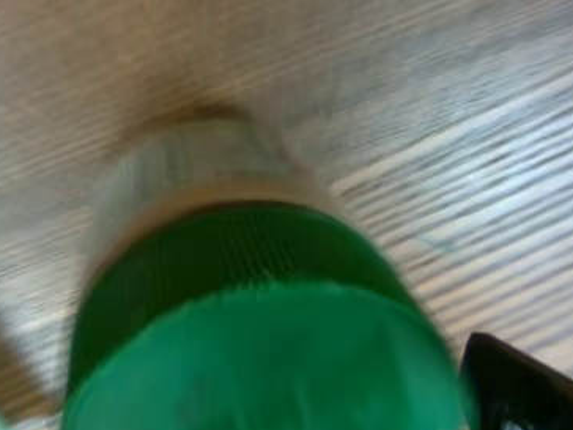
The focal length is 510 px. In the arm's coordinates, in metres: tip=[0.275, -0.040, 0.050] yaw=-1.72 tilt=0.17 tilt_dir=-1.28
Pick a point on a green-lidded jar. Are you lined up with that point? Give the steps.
Green-lidded jar: pixel (258, 345)
Spot straight below the gripper: (182, 209)
Offset right in the image ≈ 0.003 m
Offset up in the image ≈ 0.019 m, after correcting for the viewing angle (in raw pixels, the point is below the landing spot)
Image right, in the arm's axes = (cos(yaw), sin(yaw)) = (cos(-1.72), sin(-1.72)) = (-0.149, -0.989)
Image up, in the arm's axes = (-sin(yaw), cos(yaw)) = (0.989, -0.149)
Move = offset right × image right + offset up × image up = 0.003 × (-0.149, -0.989) + 0.019 × (0.989, -0.149) = (0.018, -0.006) m
Goal = tip + move = (0.275, -0.040) + (0.018, -0.006) = (0.293, -0.046) m
Length of the move = √(0.018² + (-0.006)²) = 0.019 m
Lined up (within 0.02 m)? 0.019 < 0.02, so yes
